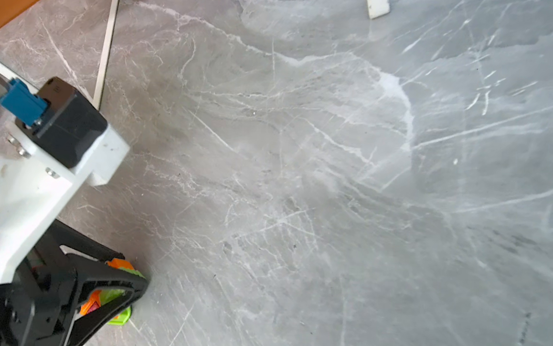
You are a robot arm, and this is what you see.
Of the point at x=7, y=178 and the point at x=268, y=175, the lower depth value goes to the point at x=7, y=178.
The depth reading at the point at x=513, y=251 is 17.6 cm.
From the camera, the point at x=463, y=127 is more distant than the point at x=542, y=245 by 3.0 cm.
